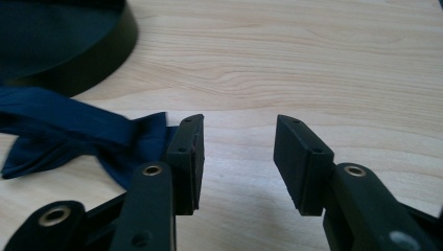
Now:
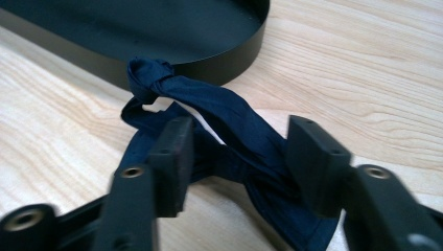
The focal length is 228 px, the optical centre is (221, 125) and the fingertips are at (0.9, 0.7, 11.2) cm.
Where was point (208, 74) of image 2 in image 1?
[76, 76]
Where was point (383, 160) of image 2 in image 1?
[227, 109]
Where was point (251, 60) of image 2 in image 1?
[124, 56]
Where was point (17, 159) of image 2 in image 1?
out of view
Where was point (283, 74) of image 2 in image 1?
[153, 62]
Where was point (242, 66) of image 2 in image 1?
[115, 63]
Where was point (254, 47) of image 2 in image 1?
[122, 45]
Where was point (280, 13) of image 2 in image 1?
[158, 11]
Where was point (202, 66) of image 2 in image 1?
[64, 69]
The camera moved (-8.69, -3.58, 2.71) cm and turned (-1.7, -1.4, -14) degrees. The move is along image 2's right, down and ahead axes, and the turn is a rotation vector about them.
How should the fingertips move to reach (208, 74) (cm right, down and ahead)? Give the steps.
Match in image 1: (76, 76)
Lens distortion: small
With the camera's turn undone = (76, 76) rotated by (1.7, 1.4, 14) degrees = (99, 37)
Disparity in x = 99 - 208 = -109 px
Pixels from centre = 99 - 221 = -122 px
Depth = (focal length * move right - pixels from centre * move ahead) / disparity = (228 * (-8.69) - (-122) * 2.71) / (-109) = (-1981.32 - (-330.62)) / (-109) = -1650.7 / (-109) = 15.1 cm
Right of the camera = (x - centre x) * depth / focal length = (208 - 221) * 15.1 / 228 = -0.9 cm
Down from the camera = (y - centre y) * depth / focal length = (74 - 125) * 15.1 / 228 = -3.4 cm
From the fingertips = (right, down, depth) - fingertips = (-0.9, -3.4, 15.1) - (0.9, 0.7, 11.2) = (-1.8, -4.1, 3.9) cm
Between the fingers? no
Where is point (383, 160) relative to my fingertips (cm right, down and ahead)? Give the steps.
Match in image 1: (227, 109)
Lens distortion: small
With the camera's turn undone = (227, 109) rotated by (1.7, 1.4, 14) degrees = (237, 105)
Disparity in x = 237 - 383 = -146 px
Pixels from centre = 237 - 221 = 16 px
Depth = (focal length * move right - pixels from centre * move ahead) / disparity = (228 * (-8.69) - 16 * 2.71) / (-146) = (-1981.32 - 43.36) / (-146) = -2024.68 / (-146) = 13.9 cm
Right of the camera ~ 10.1 cm
Down from the camera ~ 2.2 cm
From the fingertips = (right, down, depth) - fingertips = (10.1, 2.2, 13.9) - (0.9, 0.7, 11.2) = (9.2, 1.5, 2.7) cm
Between the fingers? no
